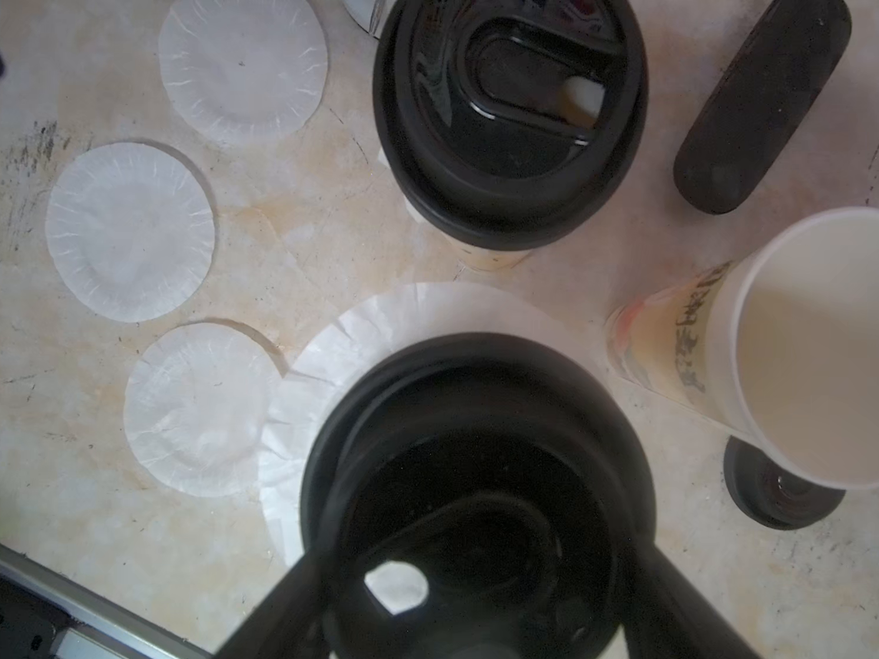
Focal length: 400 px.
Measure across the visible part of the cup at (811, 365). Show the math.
Actual size ≈ 8.5 cm
Edges: (756, 251), (870, 487)
Apparent size = sqrt((870 - 756)^2 + (487 - 251)^2) = 262 px
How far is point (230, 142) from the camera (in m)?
0.288
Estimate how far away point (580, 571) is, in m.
0.090
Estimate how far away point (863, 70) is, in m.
0.306
